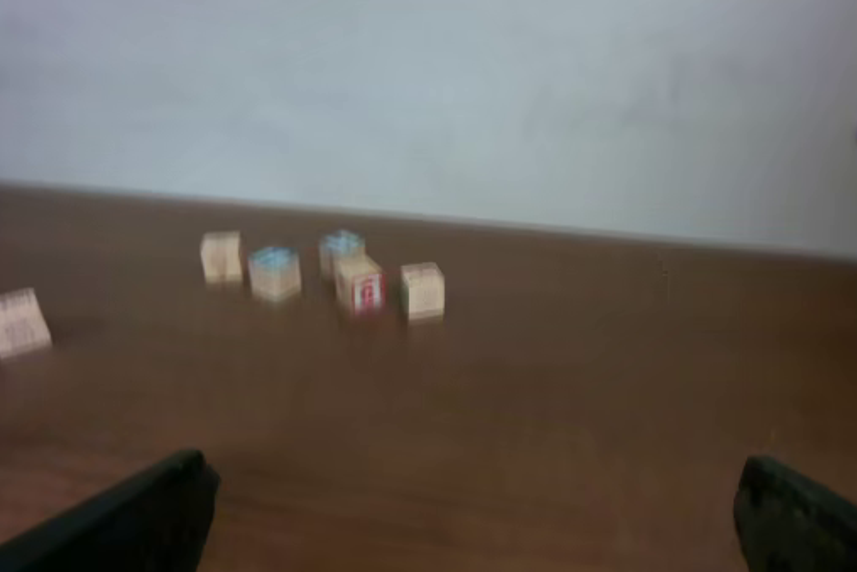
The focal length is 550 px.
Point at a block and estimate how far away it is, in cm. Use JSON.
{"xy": [12, 317], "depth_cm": 37.6}
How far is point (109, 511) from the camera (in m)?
0.070
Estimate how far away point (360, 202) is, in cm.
63.9
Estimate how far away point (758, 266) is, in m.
0.587
